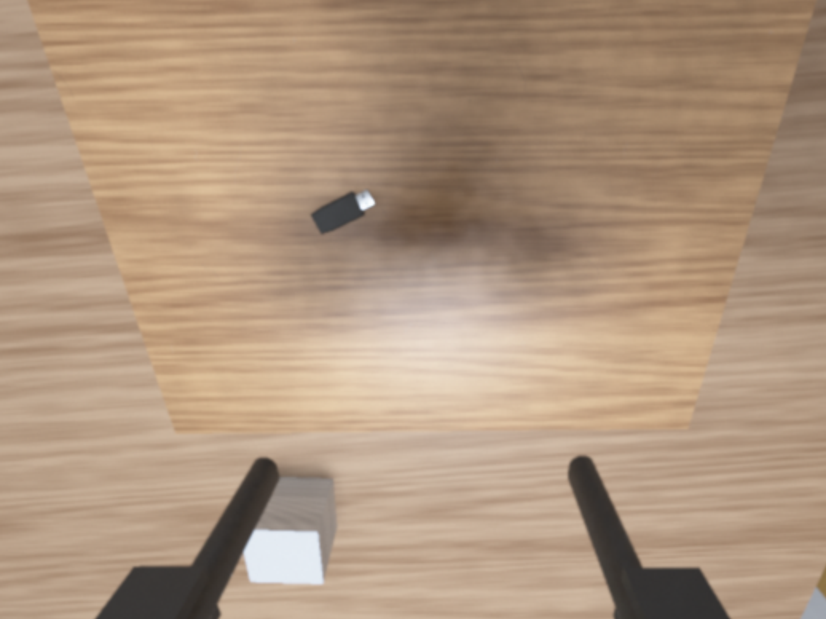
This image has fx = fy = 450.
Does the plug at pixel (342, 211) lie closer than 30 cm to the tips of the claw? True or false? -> true
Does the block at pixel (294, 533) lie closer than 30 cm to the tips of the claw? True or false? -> true
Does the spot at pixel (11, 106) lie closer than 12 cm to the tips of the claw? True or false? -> false
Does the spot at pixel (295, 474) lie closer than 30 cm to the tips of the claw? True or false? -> true
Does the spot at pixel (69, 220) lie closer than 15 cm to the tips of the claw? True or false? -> false
